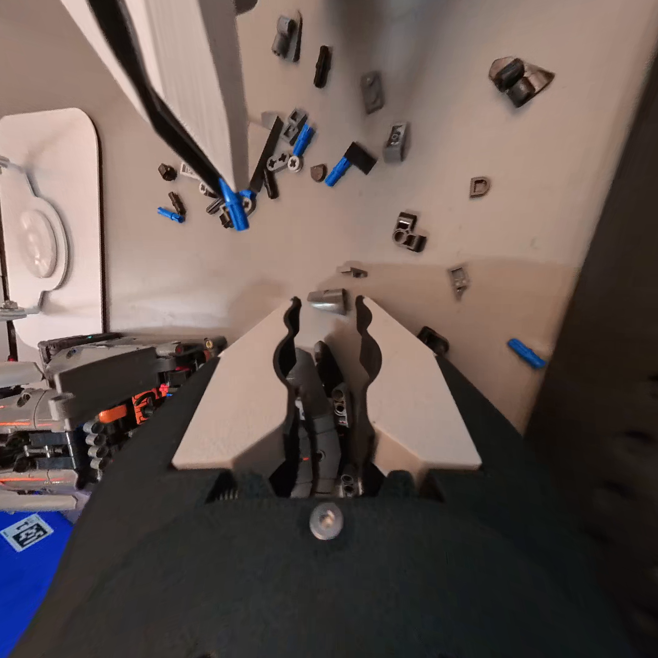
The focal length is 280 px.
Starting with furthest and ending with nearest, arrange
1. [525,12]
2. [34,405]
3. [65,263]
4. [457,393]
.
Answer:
1. [65,263]
2. [34,405]
3. [525,12]
4. [457,393]

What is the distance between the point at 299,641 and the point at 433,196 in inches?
5.98

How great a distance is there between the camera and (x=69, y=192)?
0.240 m

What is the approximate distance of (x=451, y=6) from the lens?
0.392 feet

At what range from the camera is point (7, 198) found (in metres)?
0.280

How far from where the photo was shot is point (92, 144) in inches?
8.63

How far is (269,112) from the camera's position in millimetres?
152

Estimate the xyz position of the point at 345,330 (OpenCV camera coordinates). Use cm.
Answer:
(1.0, 0.1, 16.0)

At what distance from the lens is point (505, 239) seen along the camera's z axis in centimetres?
12.3

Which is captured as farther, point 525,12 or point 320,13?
point 320,13

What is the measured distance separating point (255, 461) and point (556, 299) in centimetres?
13.4

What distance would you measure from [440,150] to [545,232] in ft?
0.194

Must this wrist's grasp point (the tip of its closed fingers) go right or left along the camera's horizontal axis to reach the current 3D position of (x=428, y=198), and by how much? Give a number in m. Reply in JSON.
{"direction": "right", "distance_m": 0.048}

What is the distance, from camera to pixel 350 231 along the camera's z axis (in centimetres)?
15.1

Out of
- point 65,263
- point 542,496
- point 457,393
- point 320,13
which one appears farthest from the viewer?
point 65,263

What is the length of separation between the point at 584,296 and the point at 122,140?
30.6 centimetres

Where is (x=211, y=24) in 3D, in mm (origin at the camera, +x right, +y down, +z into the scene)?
(-23, -61, 55)

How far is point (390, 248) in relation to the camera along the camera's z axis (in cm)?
14.4

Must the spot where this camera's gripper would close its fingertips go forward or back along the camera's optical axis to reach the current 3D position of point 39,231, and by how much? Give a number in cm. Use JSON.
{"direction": "forward", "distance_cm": 10.0}

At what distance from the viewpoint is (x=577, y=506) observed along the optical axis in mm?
110

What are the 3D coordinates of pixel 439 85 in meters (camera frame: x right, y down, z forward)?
(0.050, -0.110, 0.125)

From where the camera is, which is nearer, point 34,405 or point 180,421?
point 180,421

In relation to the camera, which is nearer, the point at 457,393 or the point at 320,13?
the point at 457,393

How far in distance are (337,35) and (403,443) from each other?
7.52 inches

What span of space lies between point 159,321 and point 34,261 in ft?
0.528

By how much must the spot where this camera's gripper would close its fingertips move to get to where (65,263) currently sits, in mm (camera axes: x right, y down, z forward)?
(-239, -44, 99)

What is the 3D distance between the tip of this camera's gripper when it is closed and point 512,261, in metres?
0.088
